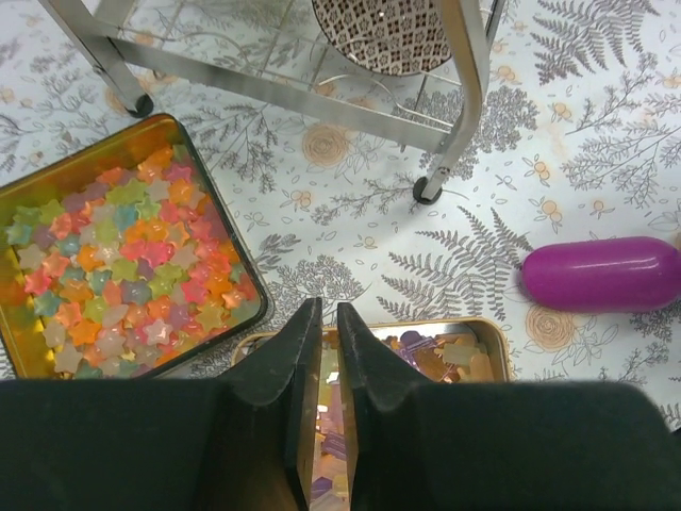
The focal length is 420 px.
In the comparison between point (36, 388) and point (677, 330), the closer to the camera is point (36, 388).
A straight line from point (619, 299) to point (200, 167) would be 33 centimetres long.
From the lens, point (560, 117) is about 37 centimetres away.
In this image, the depth of point (529, 299) is roughly 34 centimetres.
The actual distance between point (111, 336) and point (677, 330) is close to 45 centimetres.
Measured from the camera, point (619, 299) is 31 centimetres away.
The straight-line distance between point (36, 388) and point (529, 299) is 35 centimetres.
